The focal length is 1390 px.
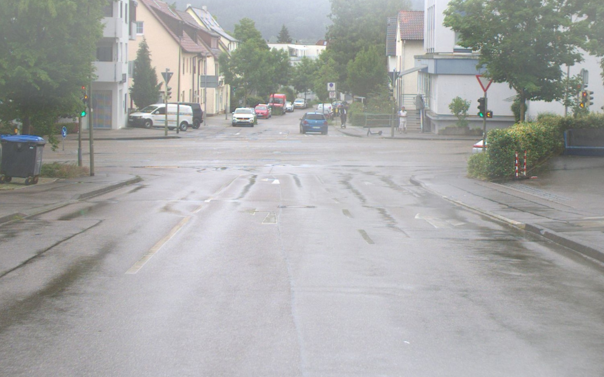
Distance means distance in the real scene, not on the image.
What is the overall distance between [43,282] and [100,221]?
8.91 meters

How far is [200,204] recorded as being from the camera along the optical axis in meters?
28.8

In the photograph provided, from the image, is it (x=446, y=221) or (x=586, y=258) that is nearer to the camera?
(x=586, y=258)

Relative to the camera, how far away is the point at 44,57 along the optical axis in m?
40.9

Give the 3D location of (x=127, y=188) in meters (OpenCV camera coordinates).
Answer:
(-4.66, -0.01, 37.21)

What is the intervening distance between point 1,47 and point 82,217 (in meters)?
17.5

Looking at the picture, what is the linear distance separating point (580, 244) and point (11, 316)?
1089cm

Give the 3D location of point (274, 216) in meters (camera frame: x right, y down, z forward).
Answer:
(-0.49, 0.50, 24.58)

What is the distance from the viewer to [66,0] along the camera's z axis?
40750 millimetres

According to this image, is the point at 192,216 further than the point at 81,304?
Yes

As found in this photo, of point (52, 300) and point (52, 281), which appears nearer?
point (52, 300)

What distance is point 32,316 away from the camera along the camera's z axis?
37.9 ft

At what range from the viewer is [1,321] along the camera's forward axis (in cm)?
1137

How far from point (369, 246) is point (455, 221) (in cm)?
616

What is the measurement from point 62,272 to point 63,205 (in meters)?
13.3

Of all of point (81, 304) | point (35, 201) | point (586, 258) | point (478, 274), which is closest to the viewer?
point (81, 304)

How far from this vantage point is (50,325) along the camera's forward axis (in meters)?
11.1

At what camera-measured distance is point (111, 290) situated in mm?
13554

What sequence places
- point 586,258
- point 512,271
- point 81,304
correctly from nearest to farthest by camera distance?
point 81,304 < point 512,271 < point 586,258

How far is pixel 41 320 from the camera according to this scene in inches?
448

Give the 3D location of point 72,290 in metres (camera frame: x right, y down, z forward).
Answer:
(-2.26, 1.00, 13.69)

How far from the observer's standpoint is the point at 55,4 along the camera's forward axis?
40.3 metres

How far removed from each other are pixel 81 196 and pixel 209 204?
170 inches
